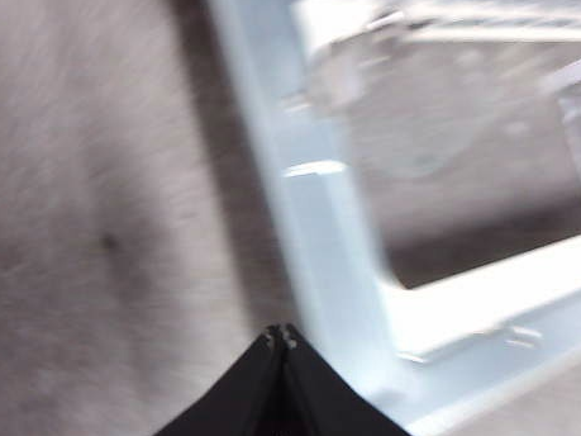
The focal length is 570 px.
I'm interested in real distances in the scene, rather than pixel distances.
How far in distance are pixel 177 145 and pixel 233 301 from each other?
58 millimetres

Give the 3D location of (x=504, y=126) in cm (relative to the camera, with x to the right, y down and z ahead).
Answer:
(11.0, -4.7, 30.0)

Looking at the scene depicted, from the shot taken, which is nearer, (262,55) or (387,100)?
(262,55)

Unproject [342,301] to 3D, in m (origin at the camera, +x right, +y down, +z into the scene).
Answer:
(0.015, 0.025, 0.170)

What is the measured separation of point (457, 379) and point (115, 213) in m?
0.12

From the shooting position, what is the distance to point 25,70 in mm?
181

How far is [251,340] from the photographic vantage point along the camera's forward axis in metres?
0.20

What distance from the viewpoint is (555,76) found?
13.19 inches

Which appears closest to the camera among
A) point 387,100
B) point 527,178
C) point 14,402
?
point 14,402

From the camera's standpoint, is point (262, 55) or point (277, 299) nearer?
point (262, 55)

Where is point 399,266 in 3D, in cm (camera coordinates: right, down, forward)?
(4.6, 2.1, 24.2)

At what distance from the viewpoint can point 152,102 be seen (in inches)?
7.90

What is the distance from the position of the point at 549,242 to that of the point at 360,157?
122 mm

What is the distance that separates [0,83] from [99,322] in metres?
0.08

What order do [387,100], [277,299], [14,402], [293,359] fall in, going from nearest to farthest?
[293,359] < [14,402] < [277,299] < [387,100]

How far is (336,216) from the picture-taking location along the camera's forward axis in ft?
0.58

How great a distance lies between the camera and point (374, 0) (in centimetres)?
22.4

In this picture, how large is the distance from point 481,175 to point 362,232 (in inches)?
4.95

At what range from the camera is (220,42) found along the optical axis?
0.722 feet

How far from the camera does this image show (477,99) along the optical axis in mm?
294

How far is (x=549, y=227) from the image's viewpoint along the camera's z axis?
30.1cm

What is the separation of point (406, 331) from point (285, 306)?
47 mm

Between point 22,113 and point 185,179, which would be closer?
point 22,113
